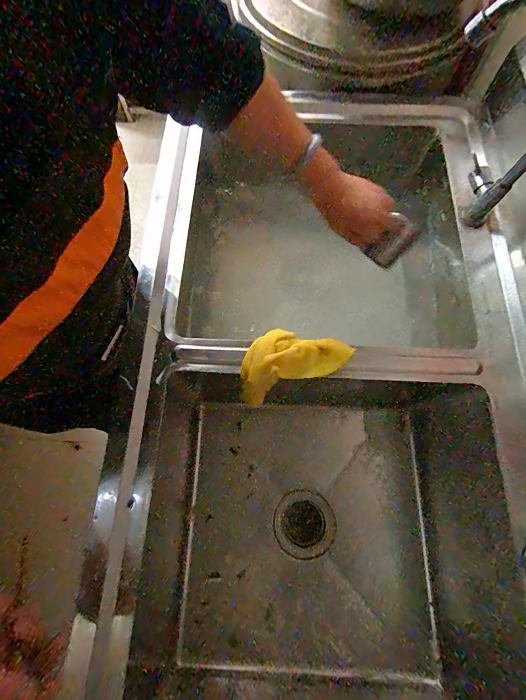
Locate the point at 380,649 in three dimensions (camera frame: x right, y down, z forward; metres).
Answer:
(0.193, 0.492, 0.536)

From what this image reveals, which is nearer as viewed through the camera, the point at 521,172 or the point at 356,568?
the point at 521,172

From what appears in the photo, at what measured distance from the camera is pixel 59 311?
24.1 cm

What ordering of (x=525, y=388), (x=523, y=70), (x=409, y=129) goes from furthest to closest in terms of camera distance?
(x=409, y=129), (x=523, y=70), (x=525, y=388)

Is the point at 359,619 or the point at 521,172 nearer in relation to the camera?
the point at 521,172

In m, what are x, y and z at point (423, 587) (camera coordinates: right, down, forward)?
(0.275, 0.407, 0.561)

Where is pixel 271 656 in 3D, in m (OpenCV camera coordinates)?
(0.013, 0.496, 0.524)

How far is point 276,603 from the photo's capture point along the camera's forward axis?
566mm

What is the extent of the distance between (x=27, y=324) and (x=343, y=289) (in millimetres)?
592

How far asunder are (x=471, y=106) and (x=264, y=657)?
1029mm

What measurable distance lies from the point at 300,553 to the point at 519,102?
2.853ft

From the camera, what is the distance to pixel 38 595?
298 millimetres

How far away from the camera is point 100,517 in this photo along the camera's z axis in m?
0.380

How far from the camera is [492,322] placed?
1.630 feet

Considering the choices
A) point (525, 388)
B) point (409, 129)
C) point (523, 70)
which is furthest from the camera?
point (409, 129)

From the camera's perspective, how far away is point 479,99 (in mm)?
588

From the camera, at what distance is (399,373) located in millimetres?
466

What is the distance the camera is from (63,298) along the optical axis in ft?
0.786

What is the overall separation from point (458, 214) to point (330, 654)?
0.771 meters

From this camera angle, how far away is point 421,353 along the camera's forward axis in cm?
46.9

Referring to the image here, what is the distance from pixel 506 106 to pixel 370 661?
959mm

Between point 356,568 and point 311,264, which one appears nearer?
point 356,568

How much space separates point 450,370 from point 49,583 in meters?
0.533
